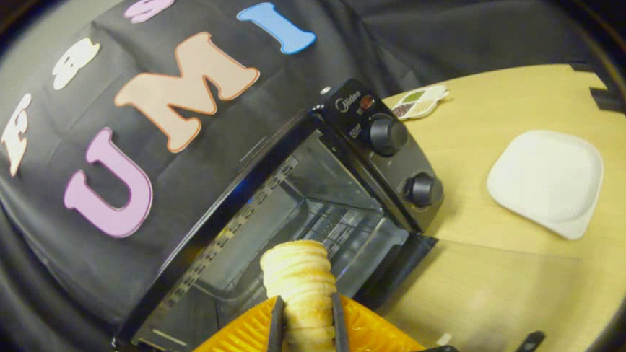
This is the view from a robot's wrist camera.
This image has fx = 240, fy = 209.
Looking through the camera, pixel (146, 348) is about 10.5 cm away.
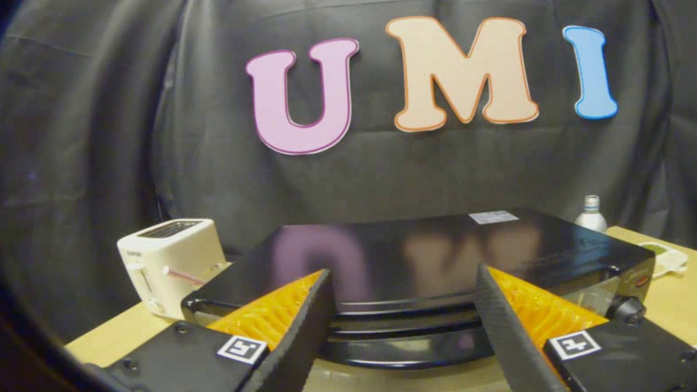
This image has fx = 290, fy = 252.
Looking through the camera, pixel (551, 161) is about 57.2 cm away.
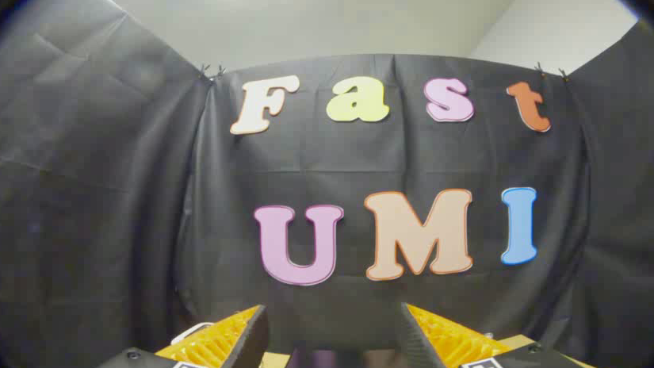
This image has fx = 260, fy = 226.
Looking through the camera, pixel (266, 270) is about 82.0 cm away.
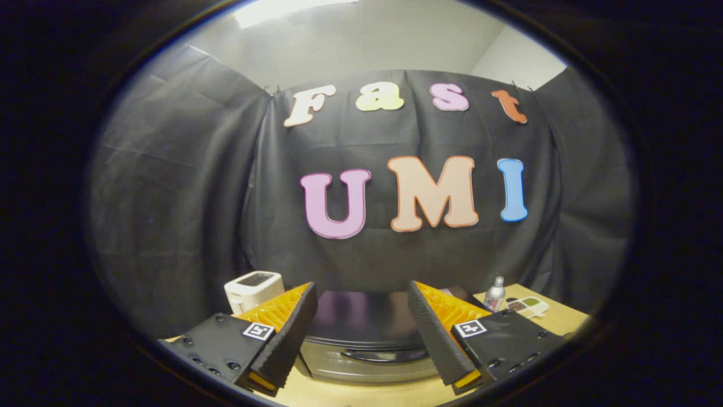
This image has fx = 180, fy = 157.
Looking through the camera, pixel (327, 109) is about 80.8 cm away.
